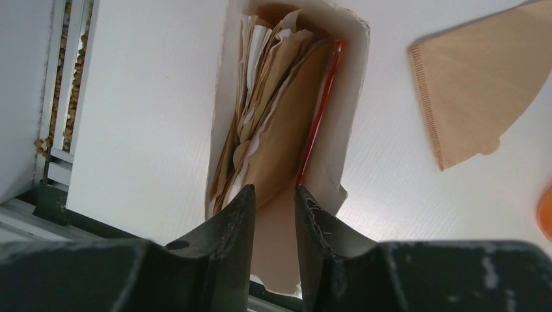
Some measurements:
**Question:** Does the end effector have to travel left to line up with the brown coffee filter?
**Answer:** no

**Question:** How far ahead of your fingertips is the brown coffee filter, counting only the way the gripper faces? Answer in cm.
**Answer:** The brown coffee filter: 11.7 cm.

